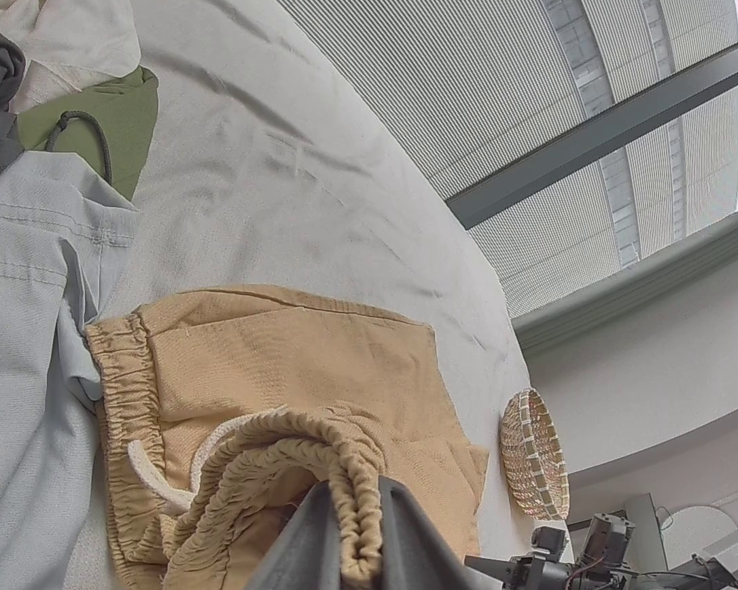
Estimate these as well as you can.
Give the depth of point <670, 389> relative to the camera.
59.8 in
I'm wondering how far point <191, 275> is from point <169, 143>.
5.1 in
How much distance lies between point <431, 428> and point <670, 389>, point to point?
76.1 in
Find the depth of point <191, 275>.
9.3 in
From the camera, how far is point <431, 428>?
16.4 in
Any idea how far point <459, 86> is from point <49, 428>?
52.9 in
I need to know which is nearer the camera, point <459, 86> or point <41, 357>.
Point <41, 357>
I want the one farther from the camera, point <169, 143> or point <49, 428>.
Point <169, 143>
